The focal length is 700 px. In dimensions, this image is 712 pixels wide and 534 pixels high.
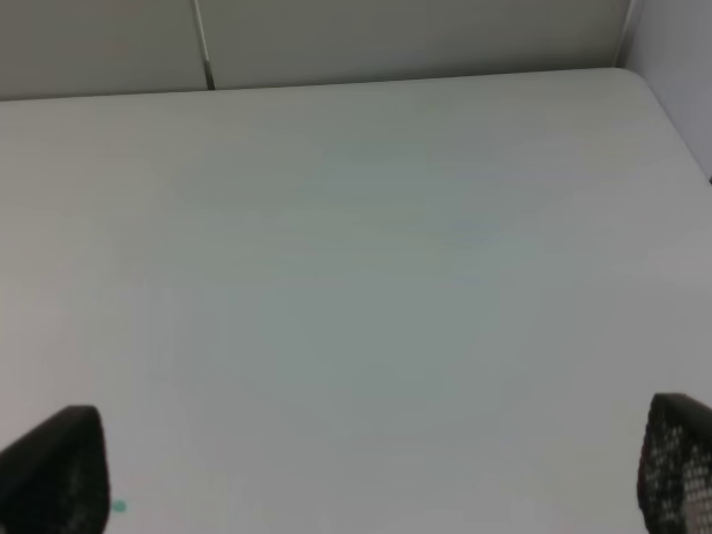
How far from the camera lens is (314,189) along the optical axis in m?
0.551

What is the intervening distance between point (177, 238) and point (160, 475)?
0.611ft

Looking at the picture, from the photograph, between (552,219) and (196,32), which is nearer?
(552,219)

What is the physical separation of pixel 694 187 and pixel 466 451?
0.299 m

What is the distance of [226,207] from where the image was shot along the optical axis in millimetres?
539

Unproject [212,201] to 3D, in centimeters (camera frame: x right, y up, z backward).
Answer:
(-11.0, 5.1, -54.3)

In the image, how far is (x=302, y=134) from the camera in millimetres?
601

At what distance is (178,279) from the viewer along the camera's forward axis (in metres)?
0.490

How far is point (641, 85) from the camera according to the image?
63.9 cm

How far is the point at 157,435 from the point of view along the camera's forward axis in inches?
16.12

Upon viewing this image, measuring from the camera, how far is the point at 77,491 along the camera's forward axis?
0.111m

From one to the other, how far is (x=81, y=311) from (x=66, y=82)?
292mm

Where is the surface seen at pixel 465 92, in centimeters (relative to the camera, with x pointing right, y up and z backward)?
(9.9, 15.7, -63.9)

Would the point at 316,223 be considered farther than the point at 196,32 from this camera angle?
No

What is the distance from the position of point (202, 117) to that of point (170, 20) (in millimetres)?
93

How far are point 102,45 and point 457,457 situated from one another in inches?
19.06

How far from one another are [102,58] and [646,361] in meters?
0.525

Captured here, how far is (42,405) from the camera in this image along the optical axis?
424 millimetres

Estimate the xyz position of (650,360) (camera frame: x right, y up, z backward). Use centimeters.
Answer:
(18.3, -5.8, -44.1)

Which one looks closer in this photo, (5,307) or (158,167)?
(5,307)

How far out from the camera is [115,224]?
527 millimetres
